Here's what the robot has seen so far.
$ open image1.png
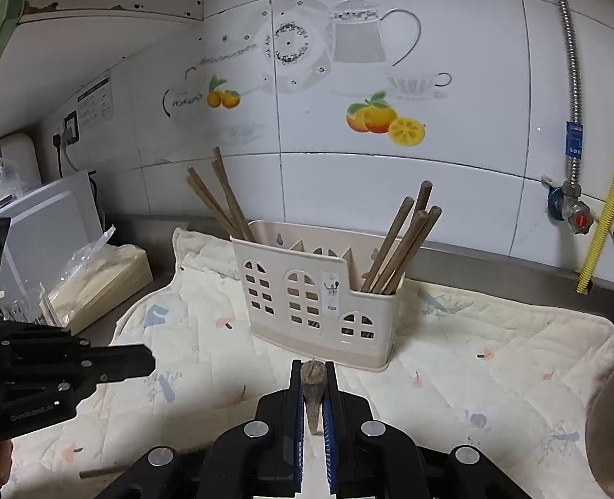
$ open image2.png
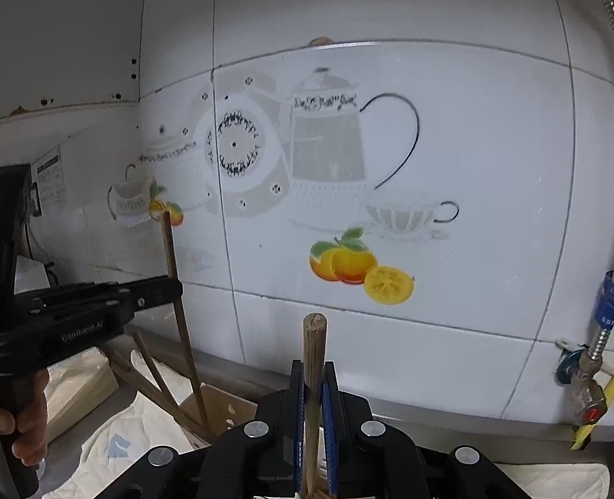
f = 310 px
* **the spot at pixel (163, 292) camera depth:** 20.1 cm.
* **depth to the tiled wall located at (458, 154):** 21.3 cm.
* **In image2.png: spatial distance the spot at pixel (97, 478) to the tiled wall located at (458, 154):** 57.9 cm.
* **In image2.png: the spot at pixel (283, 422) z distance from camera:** 8.1 cm.
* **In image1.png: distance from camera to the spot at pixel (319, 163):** 41.4 cm.
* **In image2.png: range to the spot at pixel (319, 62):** 23.1 cm.
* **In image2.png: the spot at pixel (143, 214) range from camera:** 37.2 cm.
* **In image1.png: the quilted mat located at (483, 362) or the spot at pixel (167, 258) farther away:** The spot at pixel (167, 258).
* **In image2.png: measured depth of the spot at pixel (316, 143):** 25.7 cm.
